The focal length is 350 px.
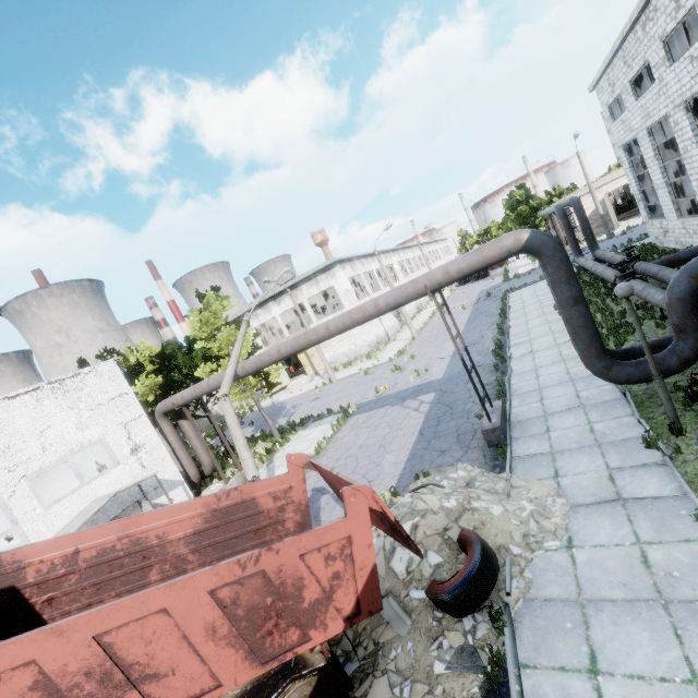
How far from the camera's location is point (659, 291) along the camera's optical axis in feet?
39.0

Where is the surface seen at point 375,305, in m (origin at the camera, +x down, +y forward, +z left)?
(-1.28, 10.36, -0.79)

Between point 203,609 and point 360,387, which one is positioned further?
point 360,387

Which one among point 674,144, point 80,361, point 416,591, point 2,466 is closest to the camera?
point 416,591

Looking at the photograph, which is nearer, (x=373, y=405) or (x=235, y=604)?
(x=235, y=604)

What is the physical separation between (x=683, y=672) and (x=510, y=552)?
8.39 feet

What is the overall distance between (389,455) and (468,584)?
716 centimetres

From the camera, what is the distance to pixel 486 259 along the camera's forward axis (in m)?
8.79

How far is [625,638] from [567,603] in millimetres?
791

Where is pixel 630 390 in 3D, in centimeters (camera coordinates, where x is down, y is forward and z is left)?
(116, 965, -779)

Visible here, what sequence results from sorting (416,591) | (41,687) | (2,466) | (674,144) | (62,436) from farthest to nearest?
(674,144) → (62,436) → (2,466) → (416,591) → (41,687)

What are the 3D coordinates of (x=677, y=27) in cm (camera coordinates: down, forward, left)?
(-1212, 1316, -1240)

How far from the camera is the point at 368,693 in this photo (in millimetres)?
5422

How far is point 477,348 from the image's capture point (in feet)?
66.6

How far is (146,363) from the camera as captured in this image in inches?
829

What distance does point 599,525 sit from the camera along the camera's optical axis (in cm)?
633

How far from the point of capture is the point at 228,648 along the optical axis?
4.21 metres

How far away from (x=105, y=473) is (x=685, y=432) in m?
17.9

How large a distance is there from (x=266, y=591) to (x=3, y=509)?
1198 centimetres

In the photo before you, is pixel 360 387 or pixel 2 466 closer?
pixel 2 466

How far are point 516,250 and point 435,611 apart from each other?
25.5 ft

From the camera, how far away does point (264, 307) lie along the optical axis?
128ft

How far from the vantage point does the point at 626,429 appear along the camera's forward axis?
8.32 m
